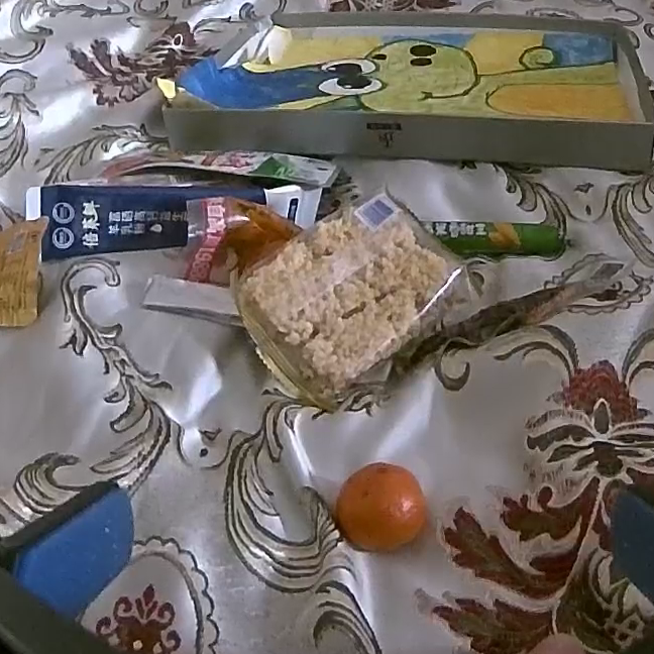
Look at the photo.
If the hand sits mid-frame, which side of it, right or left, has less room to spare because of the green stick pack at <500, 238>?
right
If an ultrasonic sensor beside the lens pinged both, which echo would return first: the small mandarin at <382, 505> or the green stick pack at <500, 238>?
the small mandarin
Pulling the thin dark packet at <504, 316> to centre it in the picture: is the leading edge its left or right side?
left
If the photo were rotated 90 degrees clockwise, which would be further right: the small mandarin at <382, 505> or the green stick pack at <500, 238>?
the green stick pack
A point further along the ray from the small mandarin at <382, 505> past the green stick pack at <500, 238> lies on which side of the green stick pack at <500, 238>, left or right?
right
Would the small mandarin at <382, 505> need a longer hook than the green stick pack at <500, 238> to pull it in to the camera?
no
